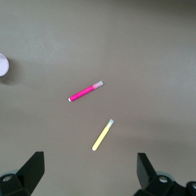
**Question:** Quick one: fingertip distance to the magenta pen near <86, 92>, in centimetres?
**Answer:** about 39.9 cm

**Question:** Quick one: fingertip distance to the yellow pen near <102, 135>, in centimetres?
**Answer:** about 41.7 cm

